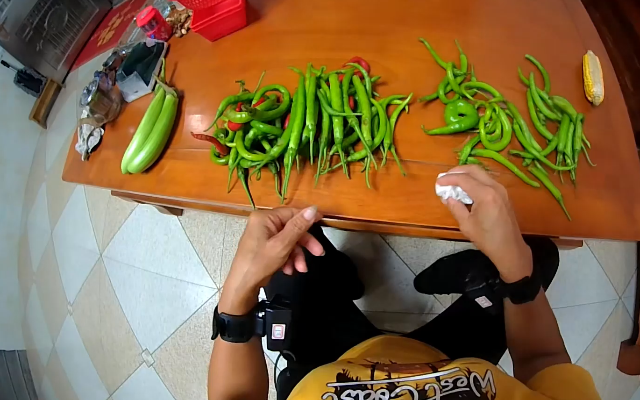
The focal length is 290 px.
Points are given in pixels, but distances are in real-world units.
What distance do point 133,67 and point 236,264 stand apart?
0.519m

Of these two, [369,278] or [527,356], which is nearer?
[527,356]

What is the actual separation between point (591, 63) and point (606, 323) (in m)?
1.099

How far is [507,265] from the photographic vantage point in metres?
0.260

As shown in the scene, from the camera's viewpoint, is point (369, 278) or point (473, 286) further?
point (369, 278)

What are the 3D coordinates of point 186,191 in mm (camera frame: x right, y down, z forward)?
(-223, -14, 442)

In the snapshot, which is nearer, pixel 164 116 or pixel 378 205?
pixel 378 205

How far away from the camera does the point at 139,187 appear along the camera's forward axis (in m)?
0.469

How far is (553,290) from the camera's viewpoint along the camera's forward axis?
0.722 m

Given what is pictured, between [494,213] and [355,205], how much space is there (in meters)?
0.178

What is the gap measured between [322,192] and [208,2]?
0.446 m

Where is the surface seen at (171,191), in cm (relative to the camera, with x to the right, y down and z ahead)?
(-25.9, -1.5, 45.0)

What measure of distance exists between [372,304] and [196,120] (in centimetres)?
71.4

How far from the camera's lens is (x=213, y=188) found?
0.430 m

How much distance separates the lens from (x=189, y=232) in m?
1.040

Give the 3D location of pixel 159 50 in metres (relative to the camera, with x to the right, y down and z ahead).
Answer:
(-0.398, -0.346, 0.539)

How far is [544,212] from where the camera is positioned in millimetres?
323

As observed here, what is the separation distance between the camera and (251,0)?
0.550 m

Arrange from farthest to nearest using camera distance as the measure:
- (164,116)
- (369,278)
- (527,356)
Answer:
(369,278), (164,116), (527,356)

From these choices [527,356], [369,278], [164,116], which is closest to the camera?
[527,356]

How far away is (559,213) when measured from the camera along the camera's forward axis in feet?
1.027

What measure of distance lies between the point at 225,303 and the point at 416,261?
70.9 cm

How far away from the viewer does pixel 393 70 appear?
0.411 meters
